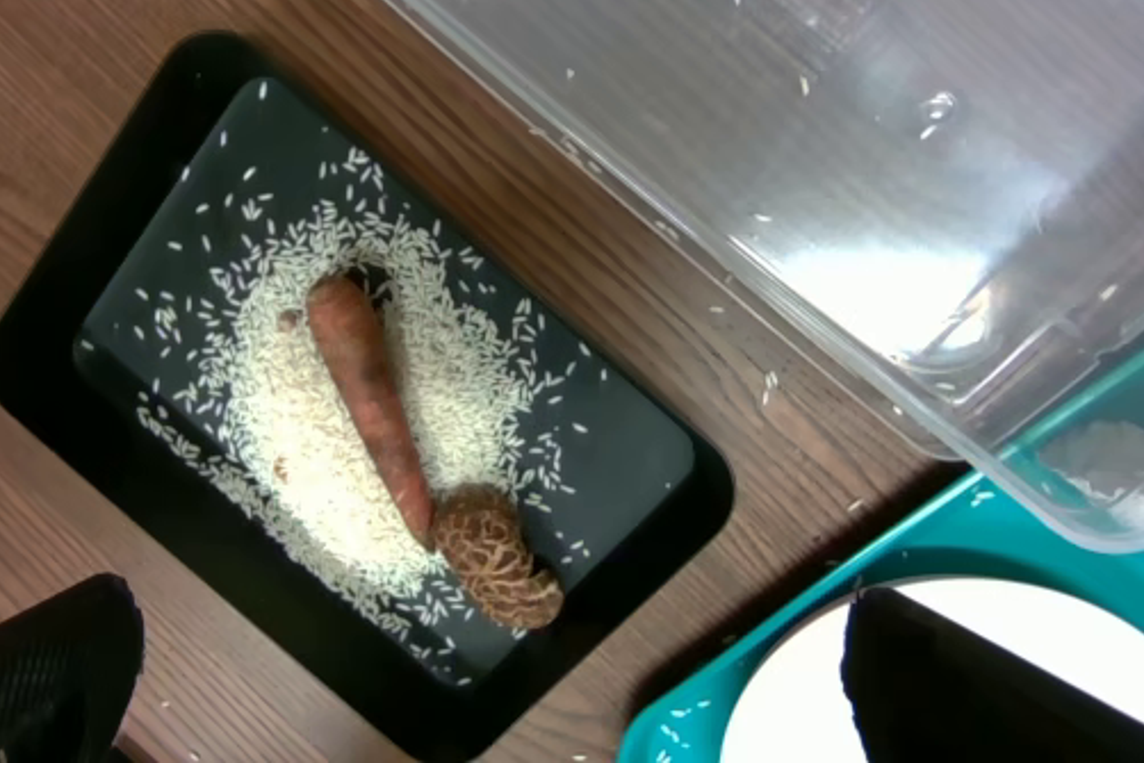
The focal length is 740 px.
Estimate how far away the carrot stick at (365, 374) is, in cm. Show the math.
True size ≈ 11.2 cm
Edges: (325, 281), (430, 524)
Size in the image = sqrt((430 - 325)^2 + (524 - 281)^2) = 265 px
Distance from the camera = focal length * true size / size in the image = 740 * 11.2 / 265 = 31.3 cm
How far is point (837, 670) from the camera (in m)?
0.316
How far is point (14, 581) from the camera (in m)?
0.377
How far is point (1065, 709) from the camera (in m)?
0.063
